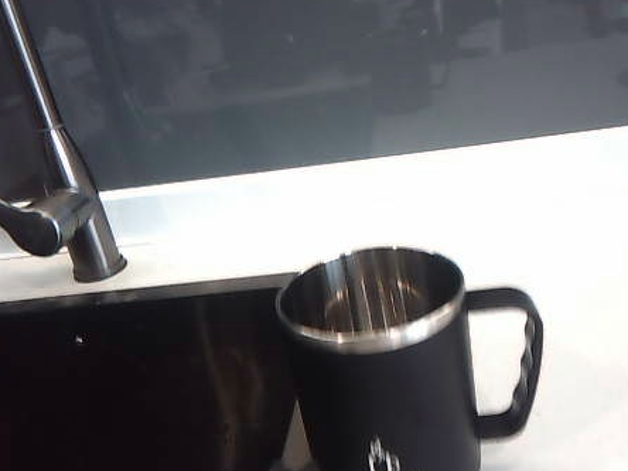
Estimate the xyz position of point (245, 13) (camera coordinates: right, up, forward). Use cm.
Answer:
(-6.1, 20.1, 59.0)

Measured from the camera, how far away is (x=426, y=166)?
60.8cm

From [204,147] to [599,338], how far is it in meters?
0.412

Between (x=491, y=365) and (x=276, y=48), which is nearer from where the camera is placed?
(x=491, y=365)

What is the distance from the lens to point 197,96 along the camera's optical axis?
626 mm

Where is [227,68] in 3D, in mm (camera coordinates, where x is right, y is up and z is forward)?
(-81, 156, 612)

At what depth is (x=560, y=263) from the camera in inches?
18.98

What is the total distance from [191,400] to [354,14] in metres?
0.369

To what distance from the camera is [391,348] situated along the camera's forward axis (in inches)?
9.67

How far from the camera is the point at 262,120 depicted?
0.629 meters

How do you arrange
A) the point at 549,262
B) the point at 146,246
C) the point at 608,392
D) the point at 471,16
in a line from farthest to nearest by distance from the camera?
the point at 146,246 > the point at 471,16 > the point at 549,262 > the point at 608,392

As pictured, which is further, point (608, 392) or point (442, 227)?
point (442, 227)

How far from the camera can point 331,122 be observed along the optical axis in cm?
62.3

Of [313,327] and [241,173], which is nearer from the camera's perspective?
[313,327]

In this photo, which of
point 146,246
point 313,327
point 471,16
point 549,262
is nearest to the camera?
point 313,327

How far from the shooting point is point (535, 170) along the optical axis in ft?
1.961

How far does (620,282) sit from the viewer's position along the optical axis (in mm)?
445

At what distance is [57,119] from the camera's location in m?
0.573

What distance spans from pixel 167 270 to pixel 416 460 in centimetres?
37.3

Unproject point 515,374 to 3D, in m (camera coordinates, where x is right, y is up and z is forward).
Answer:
(0.119, -0.082, 0.374)

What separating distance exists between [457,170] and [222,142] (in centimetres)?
23.1

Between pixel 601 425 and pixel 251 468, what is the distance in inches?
13.73

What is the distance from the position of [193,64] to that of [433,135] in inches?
9.32
